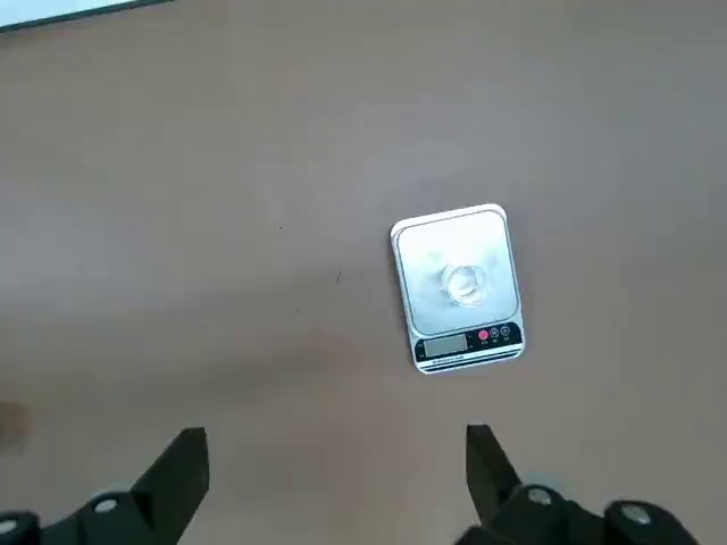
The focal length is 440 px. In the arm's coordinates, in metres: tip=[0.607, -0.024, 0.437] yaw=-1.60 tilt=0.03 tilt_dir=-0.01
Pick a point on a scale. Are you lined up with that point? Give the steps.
Scale: pixel (457, 284)
Spot straight below the gripper: (360, 288)
Offset right in the picture ≈ 0.122 m
Offset up in the picture ≈ 0.008 m
Picture right, in the arm's axes = (cos(yaw), sin(yaw)) = (cos(-1.60), sin(-1.60)) = (-0.029, -1.000)
Picture up, in the arm's axes = (-sin(yaw), cos(yaw)) = (1.000, -0.029)
Move = offset right × picture right + offset up × picture up = 0.122 × (-0.029, -1.000) + 0.008 × (1.000, -0.029) = (0.004, -0.122) m
Target = tip + move = (0.607, -0.024) + (0.004, -0.122) = (0.611, -0.146) m
Length of the move = √(0.004² + (-0.122)²) = 0.122 m
Lined up (within 0.02 m)? 0.122 ≥ 0.02, so no
